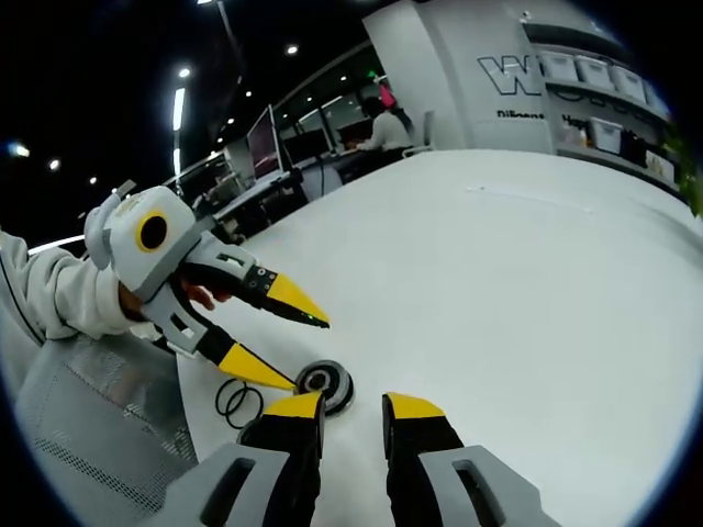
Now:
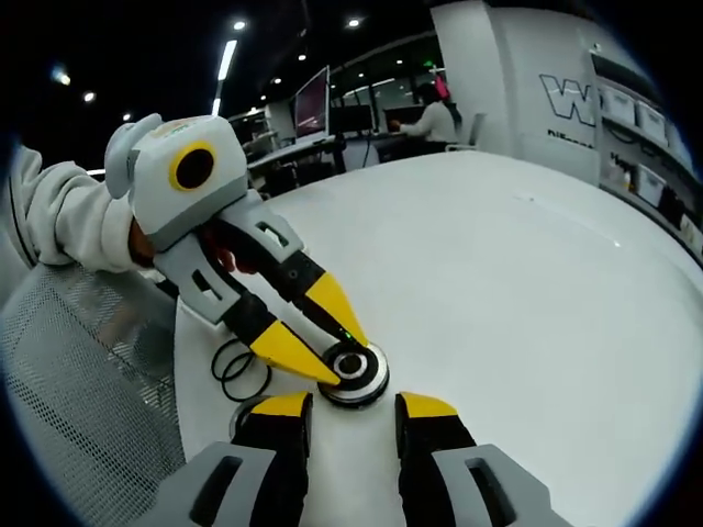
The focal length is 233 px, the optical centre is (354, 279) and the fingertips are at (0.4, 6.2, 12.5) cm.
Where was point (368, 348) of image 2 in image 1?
[330, 364]
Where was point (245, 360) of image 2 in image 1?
[241, 394]
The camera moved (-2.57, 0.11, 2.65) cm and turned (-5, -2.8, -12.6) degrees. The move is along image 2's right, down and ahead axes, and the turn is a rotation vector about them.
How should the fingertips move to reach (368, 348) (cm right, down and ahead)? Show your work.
In image 1: (330, 364)
Lens distortion: small
With the camera's turn undone = (330, 364) rotated by (5, 2.8, 12.6) degrees = (327, 336)
Shift in x = 327 - 368 = -41 px
Pixels from centre = 327 - 354 = -27 px
Depth = (focal length × move right - pixels from centre × move ahead) / shift = (233 × (-2.57) - (-27) × 2.65) / (-41) = (-598.81 - (-71.55)) / (-41) = -527.26 / (-41) = 12.9 cm
Right of the camera = (x - centre x) × depth / focal length = (368 - 354) × 12.9 / 233 = 0.8 cm
Down from the camera = (y - centre y) × depth / focal length = (348 - 279) × 12.9 / 233 = 3.8 cm
Offset = (right, down, depth) - fingertips = (0.8, 3.8, 12.9) - (0.4, 6.2, 12.5) = (0.4, -2.4, 0.4) cm
Would closing now pinch that exact spot? no
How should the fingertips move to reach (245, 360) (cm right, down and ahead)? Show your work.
In image 1: (241, 394)
Lens distortion: too large to triangulate
Estimated depth ≈ 16.1 cm
Right of the camera ≈ -8.6 cm
Down from the camera ≈ 6.4 cm
Offset = (right, down, depth) - fingertips = (-8.6, 6.4, 16.1) - (0.4, 6.2, 12.5) = (-9.0, 0.2, 3.6) cm
Would closing now pinch that exact spot? no
